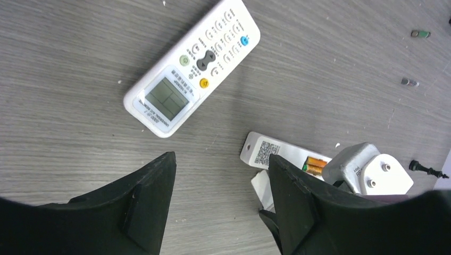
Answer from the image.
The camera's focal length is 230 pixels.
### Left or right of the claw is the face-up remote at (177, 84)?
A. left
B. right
A

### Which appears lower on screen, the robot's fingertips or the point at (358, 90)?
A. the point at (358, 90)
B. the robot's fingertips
B

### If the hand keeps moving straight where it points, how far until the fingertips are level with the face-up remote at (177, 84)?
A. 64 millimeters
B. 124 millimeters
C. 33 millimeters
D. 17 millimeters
A

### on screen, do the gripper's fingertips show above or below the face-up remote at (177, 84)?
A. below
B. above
A

